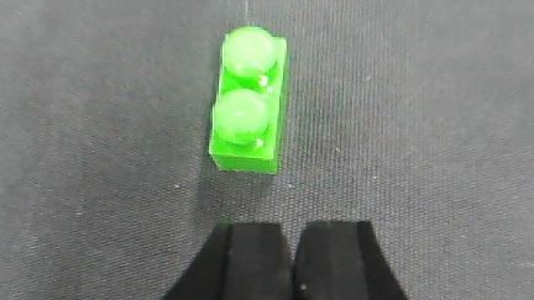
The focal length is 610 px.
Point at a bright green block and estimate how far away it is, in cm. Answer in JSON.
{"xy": [249, 110], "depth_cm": 27.7}
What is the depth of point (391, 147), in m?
0.324
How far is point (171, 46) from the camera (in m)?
0.346
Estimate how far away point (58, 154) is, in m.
0.330
